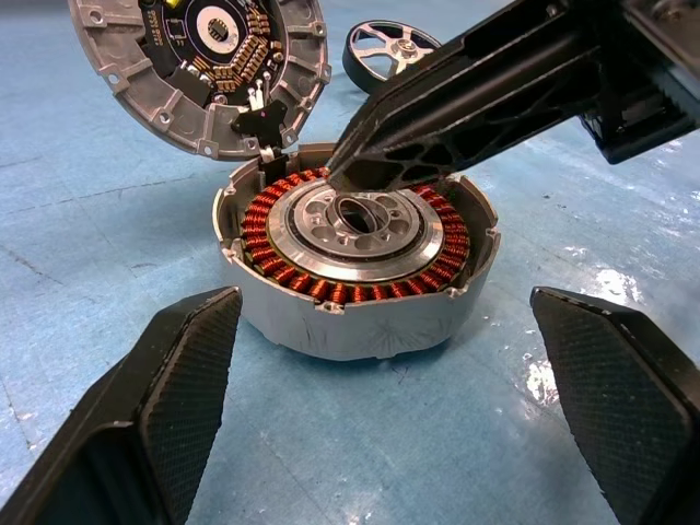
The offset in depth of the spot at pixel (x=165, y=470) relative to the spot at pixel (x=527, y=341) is -0.084 m.
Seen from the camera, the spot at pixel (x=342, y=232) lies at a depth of 0.142 m.
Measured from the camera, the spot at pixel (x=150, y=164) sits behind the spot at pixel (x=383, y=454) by 0.101 m.
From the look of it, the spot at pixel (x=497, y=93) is 0.092 m from the camera.
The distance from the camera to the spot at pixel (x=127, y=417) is 0.058 m.
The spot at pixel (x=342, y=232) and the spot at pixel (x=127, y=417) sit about 0.093 m from each other.
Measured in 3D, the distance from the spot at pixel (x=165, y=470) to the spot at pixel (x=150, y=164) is 0.187 m.
